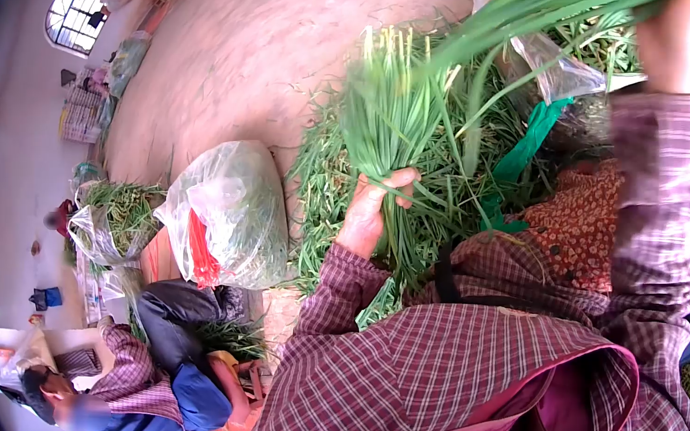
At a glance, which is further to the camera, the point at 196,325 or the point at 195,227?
the point at 196,325

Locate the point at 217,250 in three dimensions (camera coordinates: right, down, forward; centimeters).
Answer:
(-35.8, 9.5, 73.7)

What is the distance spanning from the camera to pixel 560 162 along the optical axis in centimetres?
58.4

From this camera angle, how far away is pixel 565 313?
28.7 cm

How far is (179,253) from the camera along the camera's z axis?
84.7 cm

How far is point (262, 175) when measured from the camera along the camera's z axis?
0.863 m

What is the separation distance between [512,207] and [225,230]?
720 mm

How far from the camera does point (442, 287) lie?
39.2cm

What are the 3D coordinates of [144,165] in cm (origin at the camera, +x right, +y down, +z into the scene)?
(-177.1, -42.0, 202.4)

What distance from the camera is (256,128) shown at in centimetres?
124.6

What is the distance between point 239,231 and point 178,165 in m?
1.251

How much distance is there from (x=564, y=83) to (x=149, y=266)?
1.584m

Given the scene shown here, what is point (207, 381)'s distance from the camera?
2.447 ft

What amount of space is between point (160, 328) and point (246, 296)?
16.93 inches

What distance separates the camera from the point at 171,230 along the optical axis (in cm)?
87.3

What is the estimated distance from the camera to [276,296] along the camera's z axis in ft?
3.442

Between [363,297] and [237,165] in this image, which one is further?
[237,165]

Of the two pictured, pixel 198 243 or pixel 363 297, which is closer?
pixel 363 297

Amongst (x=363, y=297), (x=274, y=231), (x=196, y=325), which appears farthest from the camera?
(x=196, y=325)

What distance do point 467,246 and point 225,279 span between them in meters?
0.715

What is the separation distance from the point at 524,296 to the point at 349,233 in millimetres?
266

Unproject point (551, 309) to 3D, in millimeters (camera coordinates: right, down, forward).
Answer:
(276, 131, 299)

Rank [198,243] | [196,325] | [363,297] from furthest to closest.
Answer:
1. [196,325]
2. [198,243]
3. [363,297]
